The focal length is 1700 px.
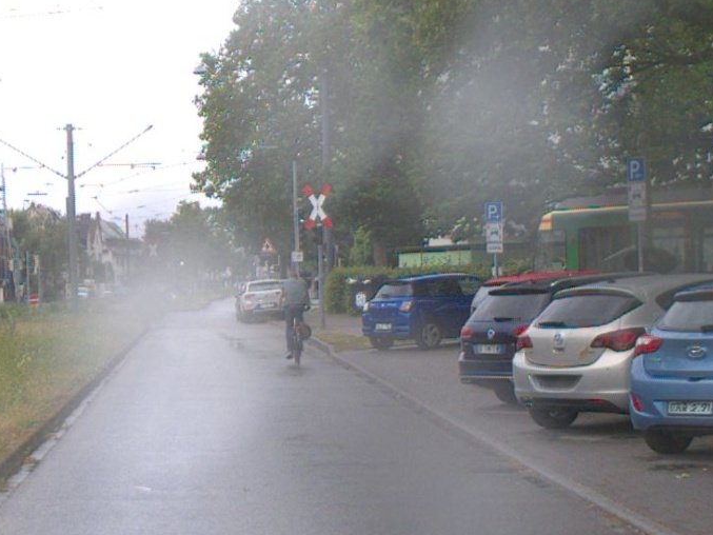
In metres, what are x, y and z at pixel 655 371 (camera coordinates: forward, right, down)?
(14.72, 2.50, 0.84)

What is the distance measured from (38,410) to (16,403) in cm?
31

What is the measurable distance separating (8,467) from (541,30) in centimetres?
2531

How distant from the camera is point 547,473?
14.6 meters

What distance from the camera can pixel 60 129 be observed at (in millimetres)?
61605

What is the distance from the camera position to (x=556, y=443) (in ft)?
54.5

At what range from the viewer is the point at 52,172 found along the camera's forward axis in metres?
61.6

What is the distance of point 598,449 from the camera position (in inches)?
621

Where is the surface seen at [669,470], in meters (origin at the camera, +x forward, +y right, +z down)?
(13.90, 2.46, 1.54)

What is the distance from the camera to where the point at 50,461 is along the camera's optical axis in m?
15.2

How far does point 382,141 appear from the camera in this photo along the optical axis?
6780cm

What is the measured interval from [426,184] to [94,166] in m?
12.3

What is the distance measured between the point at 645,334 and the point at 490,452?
2053 mm

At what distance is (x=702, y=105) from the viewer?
162 ft

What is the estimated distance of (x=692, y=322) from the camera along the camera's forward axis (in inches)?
583

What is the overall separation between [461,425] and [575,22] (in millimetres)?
18991

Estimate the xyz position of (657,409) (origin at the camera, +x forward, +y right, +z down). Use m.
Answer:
(14.77, 2.51, 1.14)
